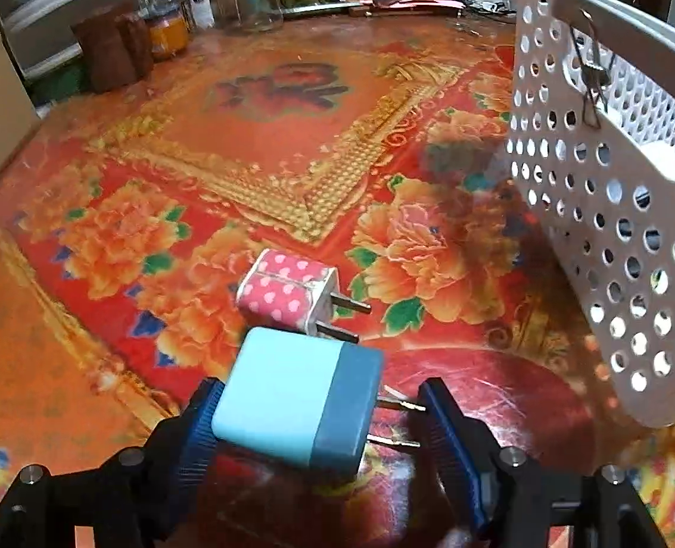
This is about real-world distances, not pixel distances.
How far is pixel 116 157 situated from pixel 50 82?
323 mm

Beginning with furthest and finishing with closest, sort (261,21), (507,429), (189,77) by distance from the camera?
(261,21) > (189,77) > (507,429)

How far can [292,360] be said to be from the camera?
0.337 feet

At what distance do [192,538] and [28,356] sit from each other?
13.3 cm

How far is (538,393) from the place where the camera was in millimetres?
121

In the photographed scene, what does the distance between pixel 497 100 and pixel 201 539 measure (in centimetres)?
34.0

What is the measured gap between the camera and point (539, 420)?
0.11 metres

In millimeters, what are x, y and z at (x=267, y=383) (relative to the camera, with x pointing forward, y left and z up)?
(98, 20, -31)

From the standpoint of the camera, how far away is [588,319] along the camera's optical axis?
125 millimetres

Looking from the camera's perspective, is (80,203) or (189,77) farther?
(189,77)

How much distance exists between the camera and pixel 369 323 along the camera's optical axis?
145mm

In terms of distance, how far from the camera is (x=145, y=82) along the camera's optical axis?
1.136 ft

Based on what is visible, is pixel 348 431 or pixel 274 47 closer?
pixel 348 431

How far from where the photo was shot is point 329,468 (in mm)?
86

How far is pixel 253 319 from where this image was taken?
126 millimetres

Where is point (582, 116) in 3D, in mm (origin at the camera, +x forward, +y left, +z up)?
(102, -90, 58)

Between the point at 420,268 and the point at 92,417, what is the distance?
0.16 metres

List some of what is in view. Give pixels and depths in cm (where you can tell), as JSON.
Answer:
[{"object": "pink polka-dot charger plug", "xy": [286, 291], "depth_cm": 11.7}, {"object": "white perforated basket", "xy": [647, 224]}]
